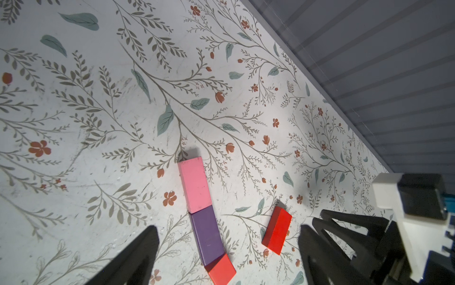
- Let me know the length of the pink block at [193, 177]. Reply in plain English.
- That's around 0.059 m.
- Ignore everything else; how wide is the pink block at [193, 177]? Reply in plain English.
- Around 0.029 m, I'd say.
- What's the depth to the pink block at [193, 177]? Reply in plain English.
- Maybe 0.195 m.
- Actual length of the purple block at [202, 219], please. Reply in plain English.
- Maybe 0.060 m.
